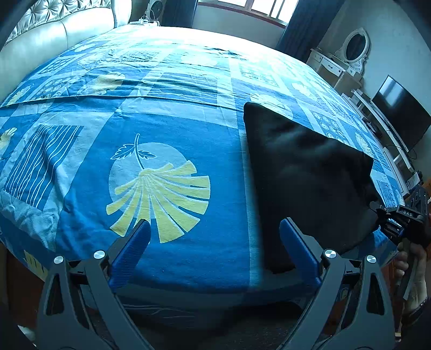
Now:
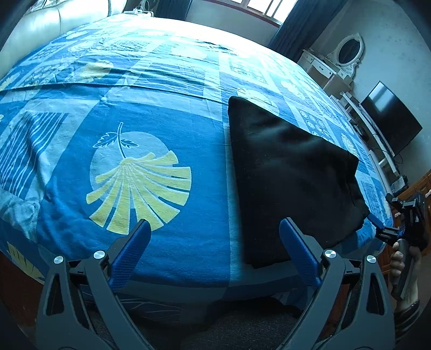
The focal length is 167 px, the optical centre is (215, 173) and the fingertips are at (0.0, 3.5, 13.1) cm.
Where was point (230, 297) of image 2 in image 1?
[248, 302]
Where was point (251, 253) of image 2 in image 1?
[271, 258]
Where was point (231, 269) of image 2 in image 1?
[251, 275]
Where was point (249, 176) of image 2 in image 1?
[266, 183]
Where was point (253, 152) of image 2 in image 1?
[271, 159]
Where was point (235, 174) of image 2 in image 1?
[254, 182]
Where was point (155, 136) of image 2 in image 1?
[172, 146]
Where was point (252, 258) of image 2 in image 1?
[271, 263]
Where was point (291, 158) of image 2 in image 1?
[307, 163]
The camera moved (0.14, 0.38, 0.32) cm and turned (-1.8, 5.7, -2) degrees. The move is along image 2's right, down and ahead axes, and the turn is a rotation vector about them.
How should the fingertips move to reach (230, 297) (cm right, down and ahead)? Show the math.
Match in image 1: (248, 302)
Lens distortion: too large to triangulate
Estimated depth ≈ 15.3 cm
Right of the camera ≈ 1.7 cm
Down from the camera ≈ 14.3 cm
Offset = (right, down, depth) - fingertips = (1.7, 14.3, 15.3) - (0.0, 3.5, 13.1) = (1.7, 10.8, 2.2) cm
Would closing now pinch that exact spot? no
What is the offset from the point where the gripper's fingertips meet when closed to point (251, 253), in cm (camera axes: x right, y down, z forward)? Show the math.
Match in image 1: (271, 258)
Lens distortion: too large to triangulate
Estimated depth ≈ 15.8 cm
Right of the camera ≈ 3.8 cm
Down from the camera ≈ 8.3 cm
Offset = (right, down, depth) - fingertips = (3.8, 8.3, 15.8) - (0.0, 3.5, 13.1) = (3.8, 4.8, 2.7) cm
Would closing now pinch that exact spot? no
